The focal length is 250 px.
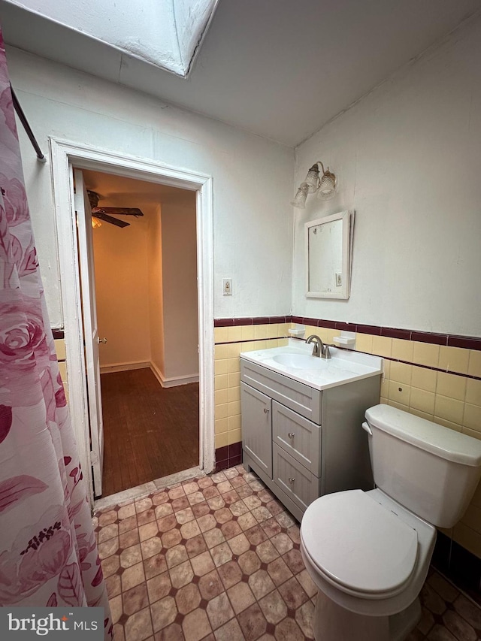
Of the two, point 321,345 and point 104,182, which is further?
point 104,182

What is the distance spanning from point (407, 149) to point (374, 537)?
1.72 m

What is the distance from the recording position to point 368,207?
146 cm

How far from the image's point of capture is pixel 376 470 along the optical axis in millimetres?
1179

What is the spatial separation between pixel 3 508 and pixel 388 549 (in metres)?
1.12

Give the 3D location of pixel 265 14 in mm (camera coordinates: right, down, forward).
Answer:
(101, -1222, 1009)

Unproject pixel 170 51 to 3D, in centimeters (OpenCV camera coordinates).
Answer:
(-35, -133, 124)

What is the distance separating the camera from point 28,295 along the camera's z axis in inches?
23.9

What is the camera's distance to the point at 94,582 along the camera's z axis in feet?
2.49

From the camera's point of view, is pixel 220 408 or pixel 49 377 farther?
pixel 220 408

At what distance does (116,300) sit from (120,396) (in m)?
1.65

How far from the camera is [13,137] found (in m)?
0.58

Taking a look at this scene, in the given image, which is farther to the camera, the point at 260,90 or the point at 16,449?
the point at 260,90

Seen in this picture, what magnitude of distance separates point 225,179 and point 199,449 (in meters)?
2.01

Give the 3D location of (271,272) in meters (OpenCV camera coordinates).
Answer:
(0.24, -0.37, 1.96)

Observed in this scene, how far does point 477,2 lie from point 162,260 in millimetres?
3070

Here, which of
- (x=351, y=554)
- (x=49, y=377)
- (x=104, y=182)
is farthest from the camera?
(x=104, y=182)

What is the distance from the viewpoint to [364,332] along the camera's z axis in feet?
4.99

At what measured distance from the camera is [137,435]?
2.27m

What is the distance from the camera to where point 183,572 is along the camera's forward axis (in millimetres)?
1178

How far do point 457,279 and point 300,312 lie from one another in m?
1.01

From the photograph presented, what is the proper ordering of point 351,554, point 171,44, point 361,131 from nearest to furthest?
point 351,554, point 171,44, point 361,131

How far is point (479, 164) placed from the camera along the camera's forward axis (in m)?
1.06
